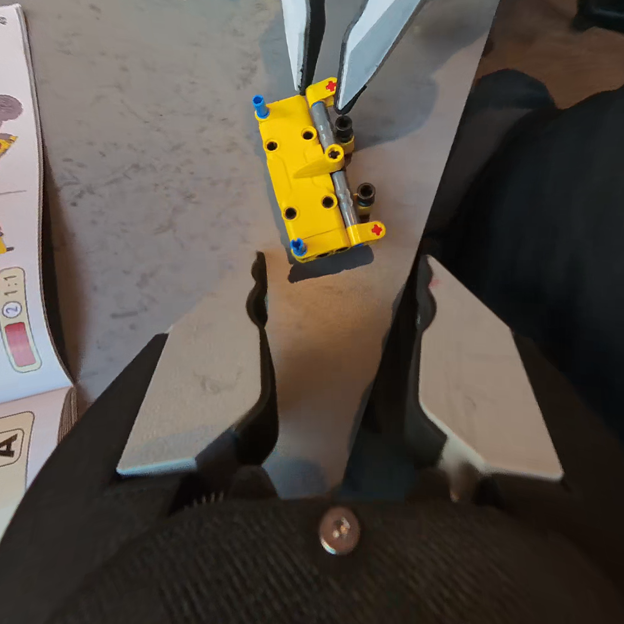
The distance from the camera to the spot at pixel (212, 135) is 0.165 m.
The spot at pixel (558, 293) and the spot at pixel (612, 331) are 0.028 m apart.
Seen from the camera, of the spot at pixel (612, 331) and the spot at pixel (558, 293) the further one is the spot at pixel (558, 293).
The z-distance from the camera to the spot at pixel (271, 37) is 0.174 m.
The picture puts the spot at pixel (576, 212) at a depth of 0.155 m.
The spot at pixel (234, 182) is at a depth of 0.161 m.
Measured from the camera, the spot at pixel (348, 362) is 0.151 m away.
